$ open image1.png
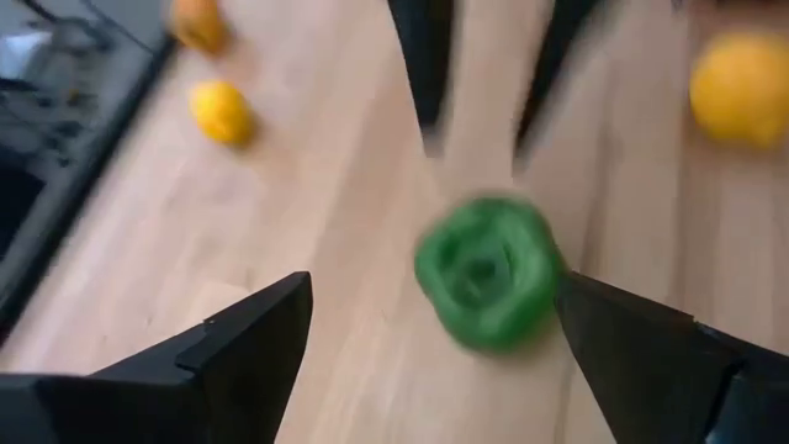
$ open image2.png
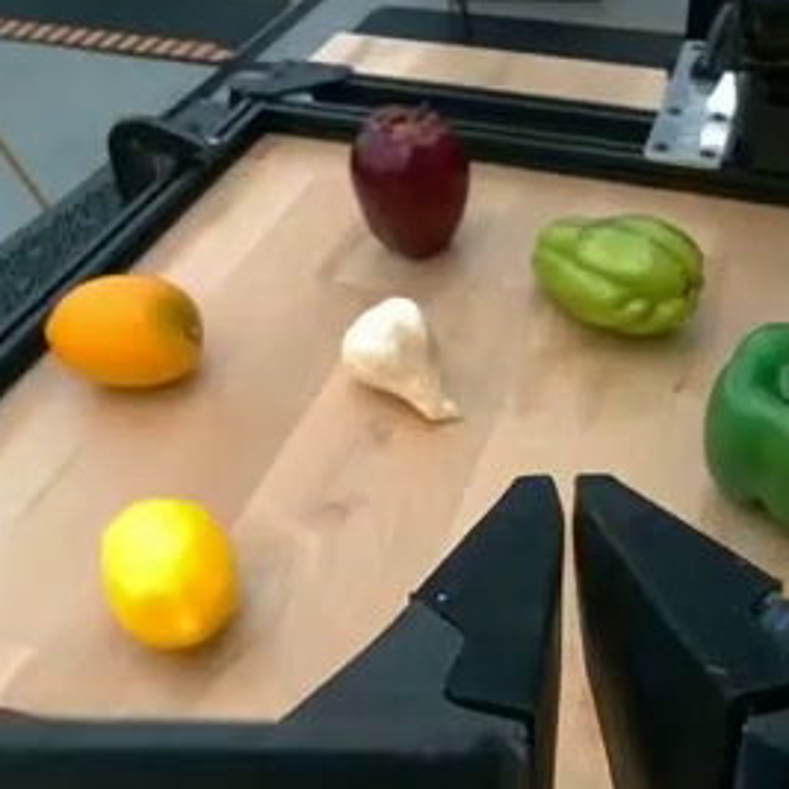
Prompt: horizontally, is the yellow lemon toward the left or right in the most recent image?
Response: left

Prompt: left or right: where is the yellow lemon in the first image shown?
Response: right

